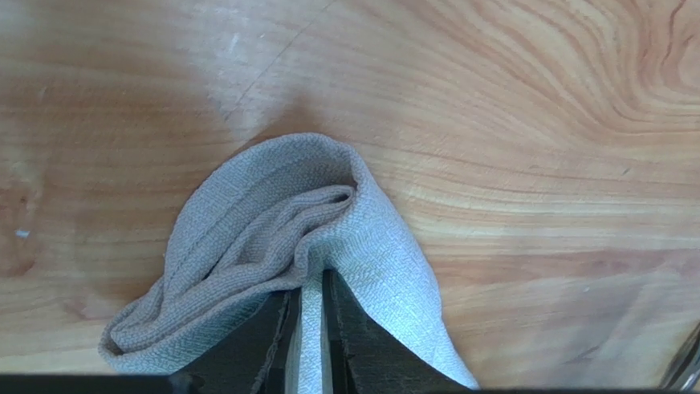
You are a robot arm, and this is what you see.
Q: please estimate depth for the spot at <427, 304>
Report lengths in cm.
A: 16.8
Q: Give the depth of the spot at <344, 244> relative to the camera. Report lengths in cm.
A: 13.8
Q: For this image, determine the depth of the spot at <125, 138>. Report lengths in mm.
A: 113
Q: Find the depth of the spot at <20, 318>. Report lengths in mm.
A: 122
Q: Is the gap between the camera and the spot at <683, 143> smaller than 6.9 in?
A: Nope
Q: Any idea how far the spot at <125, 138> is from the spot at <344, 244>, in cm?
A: 6.0
